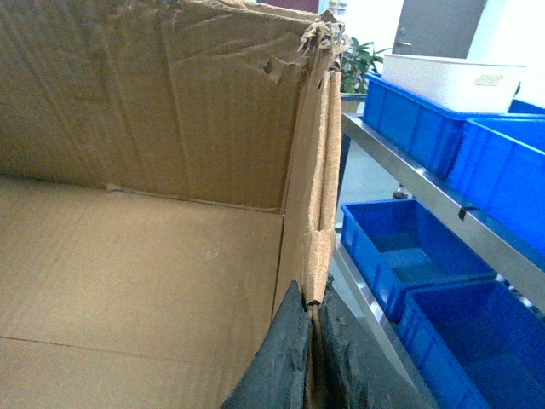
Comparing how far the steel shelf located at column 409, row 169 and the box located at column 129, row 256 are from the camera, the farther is the steel shelf.
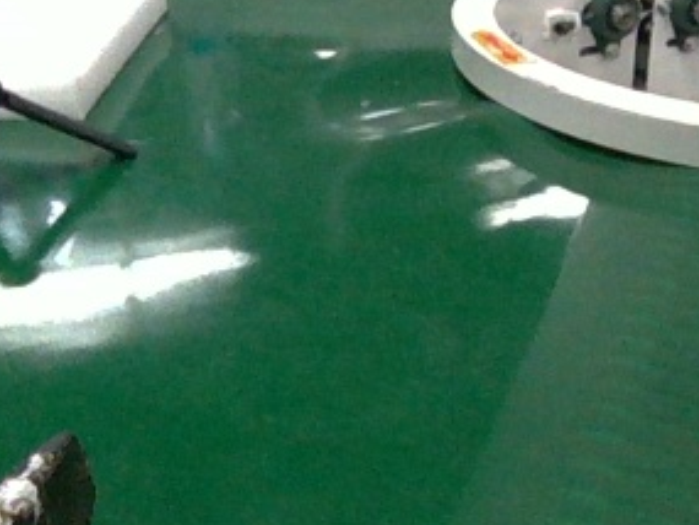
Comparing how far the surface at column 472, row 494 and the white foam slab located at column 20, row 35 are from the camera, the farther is the white foam slab located at column 20, row 35.
